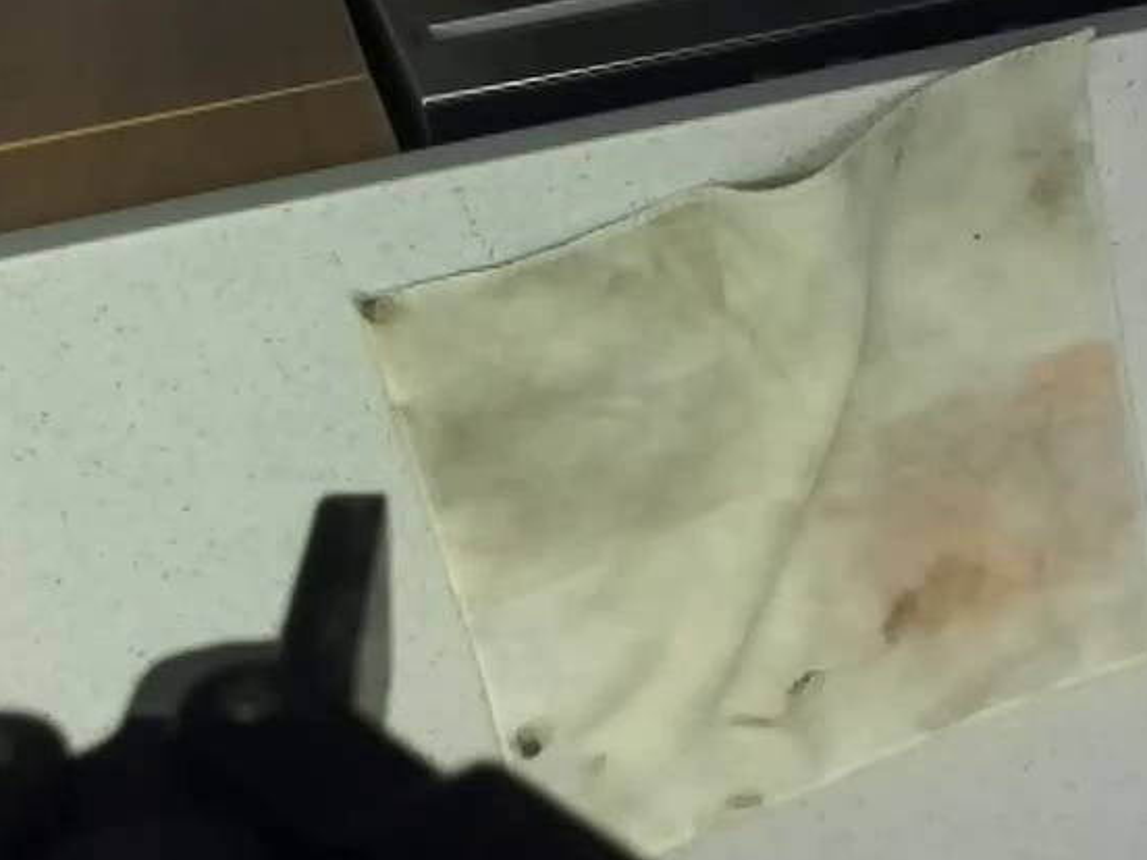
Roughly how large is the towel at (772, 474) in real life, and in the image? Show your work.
Real size: about 27.4 cm
Edge pixels: (456, 596), (1116, 342)
Apparent size = sqrt((1116 - 456)^2 + (596 - 342)^2) = 707 px
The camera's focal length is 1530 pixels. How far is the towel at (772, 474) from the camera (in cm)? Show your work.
Distance from the camera = focal length * real size / apparent size = 1530 * 27.4 / 707 = 59.3 cm
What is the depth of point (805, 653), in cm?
63.0
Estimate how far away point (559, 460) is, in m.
0.58
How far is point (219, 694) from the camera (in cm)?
11.5
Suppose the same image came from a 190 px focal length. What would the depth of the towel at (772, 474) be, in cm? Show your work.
Distance from the camera = focal length * real size / apparent size = 190 * 27.4 / 707 = 7.4 cm
